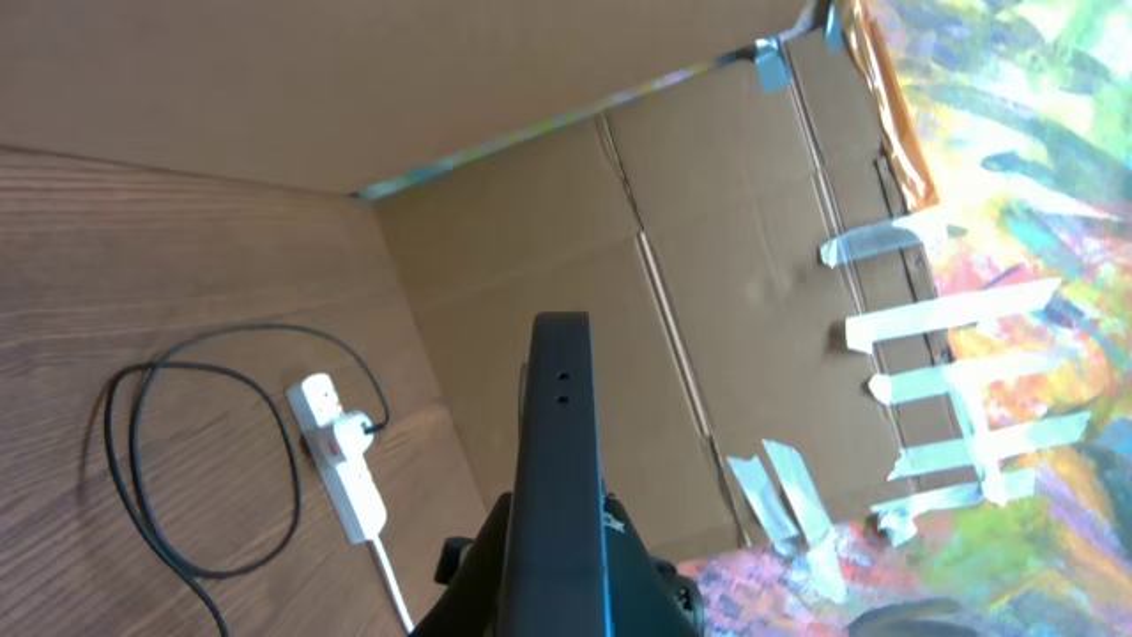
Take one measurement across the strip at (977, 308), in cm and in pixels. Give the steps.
Physical size: about 32.2 cm
Endpoints: (847, 337), (1052, 292)
Size in the image = sqrt((1052 - 847)^2 + (337 - 292)^2) = 210 px
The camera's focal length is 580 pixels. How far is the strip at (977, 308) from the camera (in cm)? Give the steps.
Distance from the camera = focal length * physical size / size in the image = 580 * 32.2 / 210 = 88.9 cm
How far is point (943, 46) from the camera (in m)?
0.88
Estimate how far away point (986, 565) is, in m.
0.97
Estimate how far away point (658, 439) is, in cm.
102.1
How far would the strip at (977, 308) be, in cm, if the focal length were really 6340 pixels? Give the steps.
Distance from the camera = focal length * physical size / size in the image = 6340 * 32.2 / 210 = 972.1 cm
